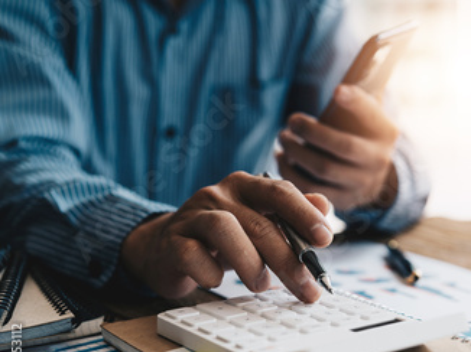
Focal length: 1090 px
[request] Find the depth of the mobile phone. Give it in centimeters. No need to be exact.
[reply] Approx. 94 centimetres
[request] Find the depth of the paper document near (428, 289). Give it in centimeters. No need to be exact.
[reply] Approx. 84 centimetres
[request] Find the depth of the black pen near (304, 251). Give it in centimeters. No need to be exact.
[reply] Approx. 72 centimetres
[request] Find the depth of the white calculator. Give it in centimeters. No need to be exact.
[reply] Approx. 65 centimetres
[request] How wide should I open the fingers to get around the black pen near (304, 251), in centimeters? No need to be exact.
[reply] Approx. 1 centimetre
